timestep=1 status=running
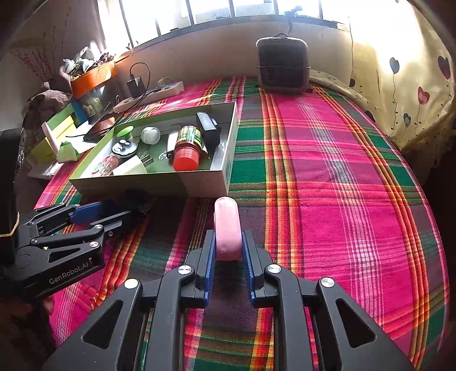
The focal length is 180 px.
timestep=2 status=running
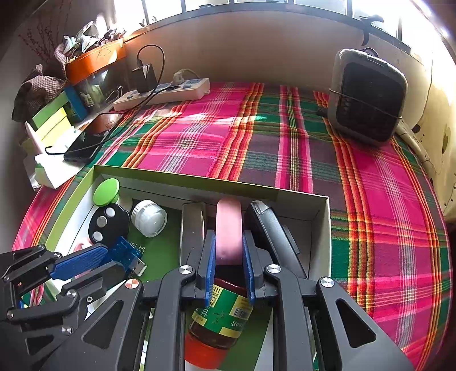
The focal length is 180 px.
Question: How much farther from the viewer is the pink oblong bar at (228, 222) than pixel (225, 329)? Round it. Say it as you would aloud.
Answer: Five centimetres

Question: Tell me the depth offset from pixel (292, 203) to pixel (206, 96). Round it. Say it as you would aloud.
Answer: Twenty centimetres

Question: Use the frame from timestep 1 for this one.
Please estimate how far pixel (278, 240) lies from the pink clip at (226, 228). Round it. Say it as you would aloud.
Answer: Five centimetres

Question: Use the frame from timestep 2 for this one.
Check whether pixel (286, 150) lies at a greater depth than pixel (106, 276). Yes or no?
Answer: Yes

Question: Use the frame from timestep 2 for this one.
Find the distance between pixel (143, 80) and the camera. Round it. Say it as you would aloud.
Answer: Thirty-two centimetres

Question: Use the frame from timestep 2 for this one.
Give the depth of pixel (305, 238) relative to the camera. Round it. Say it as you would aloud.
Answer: Thirteen centimetres

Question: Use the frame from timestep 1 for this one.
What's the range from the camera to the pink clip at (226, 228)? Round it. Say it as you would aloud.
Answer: Twelve centimetres

